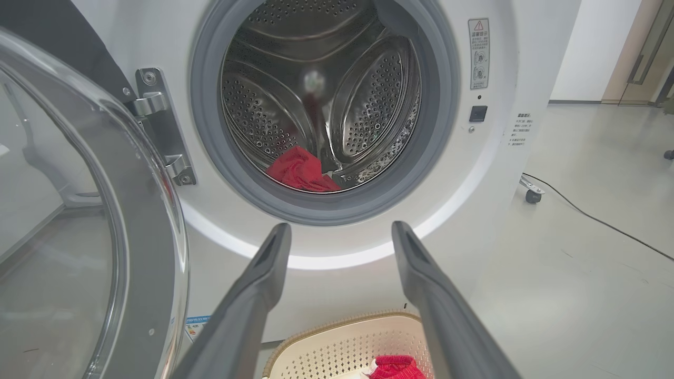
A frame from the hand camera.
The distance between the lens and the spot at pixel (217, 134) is 0.296 metres.
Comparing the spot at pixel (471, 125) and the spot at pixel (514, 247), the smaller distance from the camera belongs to the spot at pixel (471, 125).
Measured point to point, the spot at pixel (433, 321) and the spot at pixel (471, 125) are 0.328 metres apart.
